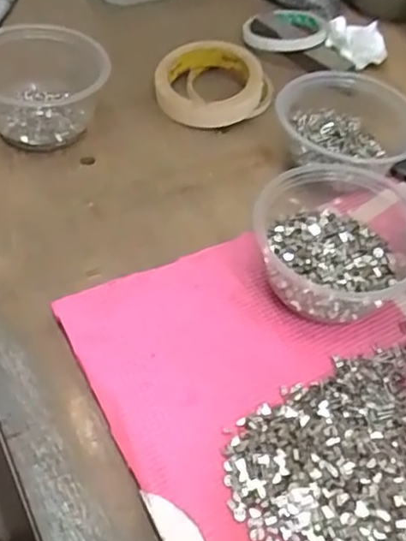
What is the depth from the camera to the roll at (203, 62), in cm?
59.2
